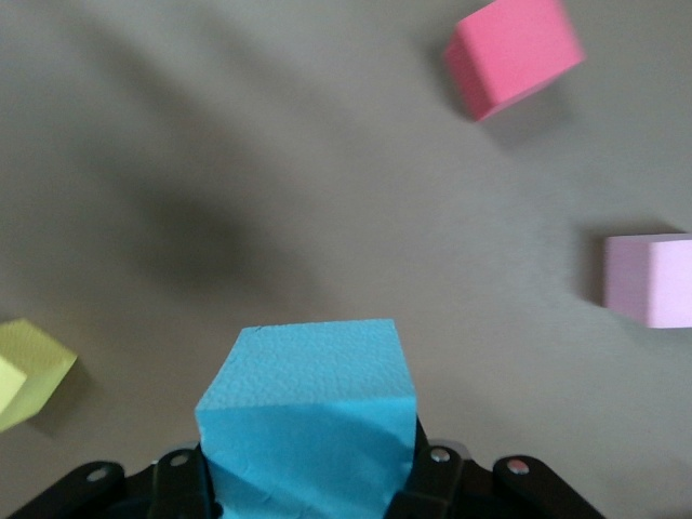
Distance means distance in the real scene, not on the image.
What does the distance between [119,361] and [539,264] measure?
37.6 cm

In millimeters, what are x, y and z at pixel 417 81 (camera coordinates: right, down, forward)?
(55, -143, 332)

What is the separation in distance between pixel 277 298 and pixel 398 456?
0.849 ft

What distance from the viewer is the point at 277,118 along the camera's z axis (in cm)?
34.3

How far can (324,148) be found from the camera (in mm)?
343

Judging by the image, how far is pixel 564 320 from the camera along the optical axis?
0.34m

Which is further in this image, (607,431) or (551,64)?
(607,431)

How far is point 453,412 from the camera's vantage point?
36.0 cm

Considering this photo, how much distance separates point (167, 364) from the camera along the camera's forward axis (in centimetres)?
37.3

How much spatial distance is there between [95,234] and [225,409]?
0.32 meters

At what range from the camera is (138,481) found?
0.11 m

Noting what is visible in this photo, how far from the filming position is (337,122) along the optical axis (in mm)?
340

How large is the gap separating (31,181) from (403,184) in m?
0.32

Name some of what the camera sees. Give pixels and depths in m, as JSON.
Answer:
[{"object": "blue block", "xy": [314, 416], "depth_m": 0.110}]

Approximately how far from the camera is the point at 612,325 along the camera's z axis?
13.49 inches

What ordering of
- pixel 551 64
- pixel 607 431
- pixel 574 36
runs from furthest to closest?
pixel 607 431 → pixel 574 36 → pixel 551 64

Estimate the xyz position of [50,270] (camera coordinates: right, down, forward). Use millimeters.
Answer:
(-268, 9, 372)

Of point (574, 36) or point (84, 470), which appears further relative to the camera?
point (574, 36)
